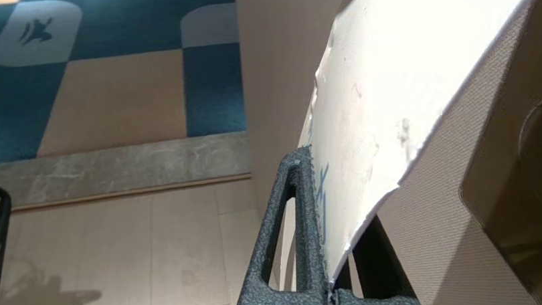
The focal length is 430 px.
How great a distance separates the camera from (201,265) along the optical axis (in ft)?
3.856

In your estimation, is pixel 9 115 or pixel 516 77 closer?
pixel 516 77

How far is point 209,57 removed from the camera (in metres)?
1.990

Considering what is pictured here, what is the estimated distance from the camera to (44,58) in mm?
2066

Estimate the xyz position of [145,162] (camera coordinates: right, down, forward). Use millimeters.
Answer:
(-430, 36, 1472)

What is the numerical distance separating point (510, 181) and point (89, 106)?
1.795 m

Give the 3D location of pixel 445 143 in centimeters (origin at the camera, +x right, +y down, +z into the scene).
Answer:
(8.5, -0.4, 21.0)

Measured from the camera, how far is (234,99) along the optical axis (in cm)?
173.7

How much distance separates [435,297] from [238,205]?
112.0 cm

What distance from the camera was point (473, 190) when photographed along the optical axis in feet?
0.569

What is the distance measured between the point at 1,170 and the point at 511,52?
5.449ft

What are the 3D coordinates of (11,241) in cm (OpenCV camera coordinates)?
(-77.4, 26.7, 126.0)

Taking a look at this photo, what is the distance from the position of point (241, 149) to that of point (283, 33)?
994 mm

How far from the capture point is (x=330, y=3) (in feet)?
1.147

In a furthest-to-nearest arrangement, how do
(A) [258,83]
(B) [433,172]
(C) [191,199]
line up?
1. (C) [191,199]
2. (A) [258,83]
3. (B) [433,172]

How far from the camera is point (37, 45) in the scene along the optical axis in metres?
2.165

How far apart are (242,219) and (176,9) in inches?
60.40

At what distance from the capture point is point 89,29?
227.3 cm

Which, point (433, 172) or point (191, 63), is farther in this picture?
point (191, 63)

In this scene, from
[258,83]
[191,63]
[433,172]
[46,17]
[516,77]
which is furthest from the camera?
[46,17]

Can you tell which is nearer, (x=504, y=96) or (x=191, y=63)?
(x=504, y=96)

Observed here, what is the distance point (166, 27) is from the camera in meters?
2.228

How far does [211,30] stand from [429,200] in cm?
208.8
